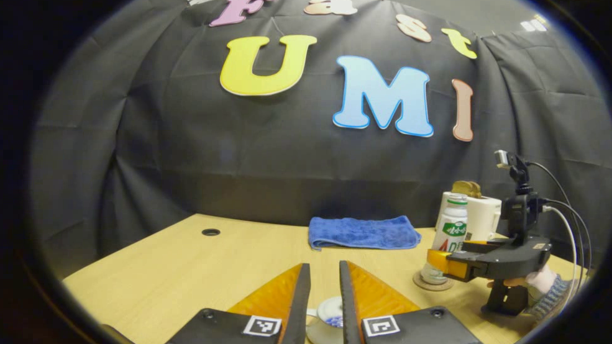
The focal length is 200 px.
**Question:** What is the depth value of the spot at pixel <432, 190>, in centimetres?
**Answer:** 63.3 cm

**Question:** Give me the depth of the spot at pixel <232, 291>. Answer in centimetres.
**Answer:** 26.3 cm

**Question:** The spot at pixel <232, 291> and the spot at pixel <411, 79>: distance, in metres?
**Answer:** 0.890 m

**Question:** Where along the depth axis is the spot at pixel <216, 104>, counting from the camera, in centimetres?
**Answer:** 60.5 cm

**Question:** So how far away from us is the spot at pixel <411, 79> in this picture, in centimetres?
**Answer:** 59.4 cm

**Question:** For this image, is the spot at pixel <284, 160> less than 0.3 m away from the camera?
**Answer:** No

